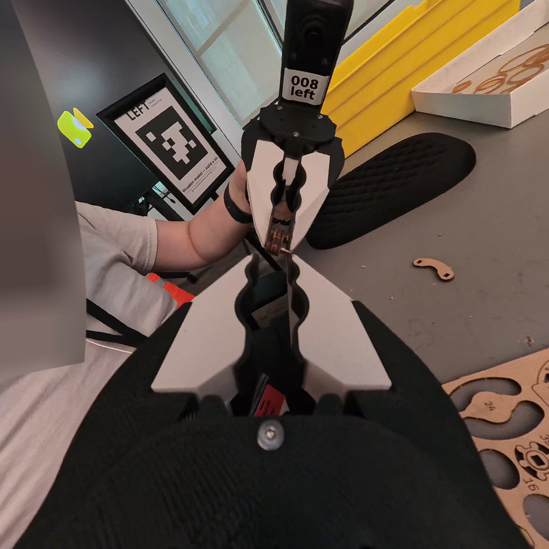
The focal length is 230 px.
Estimate the true distance between the spot at pixel (411, 338) and the spot at pixel (240, 118). (in centimeters)

around 286.0 centimeters

checking depth order, the spot at pixel (487, 454) or the spot at pixel (240, 118) nearer the camera?

the spot at pixel (487, 454)

am i right that the spot at pixel (546, 81) is further from camera than the spot at pixel (109, 95)

no

How far off is the spot at pixel (487, 454) from the spot at pixel (367, 47)? (in centimeters)

around 63.5 centimeters

Need depth of the spot at pixel (418, 217) from the camera. (in centimeters)

around 21.8 centimeters

Depth reading at the spot at pixel (411, 338)? (in centimeters)

around 15.2 centimeters

For this image, determine the depth of the spot at pixel (367, 47). (in centimeters)

around 45.1 centimeters

